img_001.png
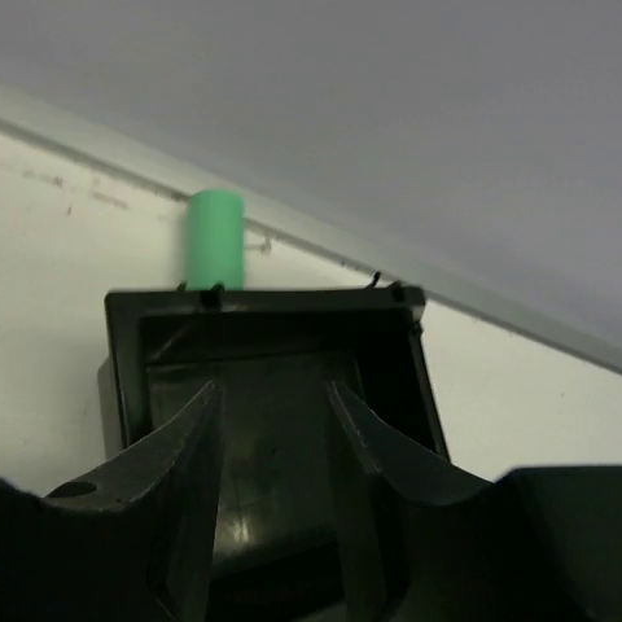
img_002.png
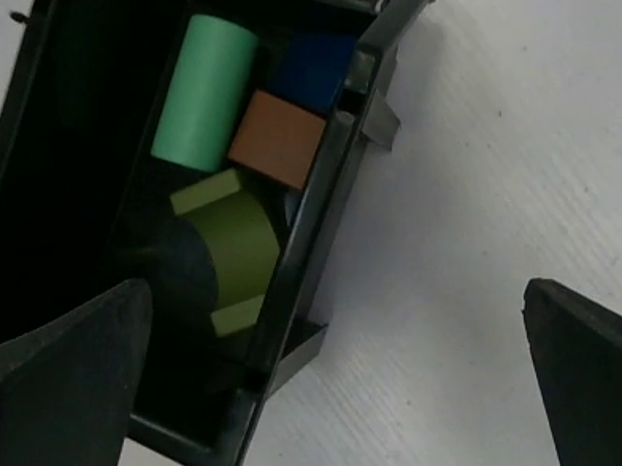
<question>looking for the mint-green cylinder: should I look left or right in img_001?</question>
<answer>left</answer>
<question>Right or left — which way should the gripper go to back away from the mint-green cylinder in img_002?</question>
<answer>right</answer>
